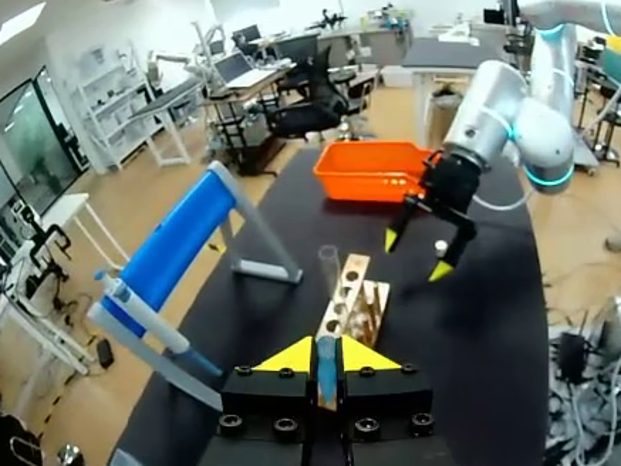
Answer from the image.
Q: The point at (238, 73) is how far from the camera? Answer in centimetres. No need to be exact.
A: 219
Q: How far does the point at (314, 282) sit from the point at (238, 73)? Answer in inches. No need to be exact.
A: 88
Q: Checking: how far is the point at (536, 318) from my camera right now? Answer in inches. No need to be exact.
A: 16
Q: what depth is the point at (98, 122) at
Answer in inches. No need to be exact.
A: 130
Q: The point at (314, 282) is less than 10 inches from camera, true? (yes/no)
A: no
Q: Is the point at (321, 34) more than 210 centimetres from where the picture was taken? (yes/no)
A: yes
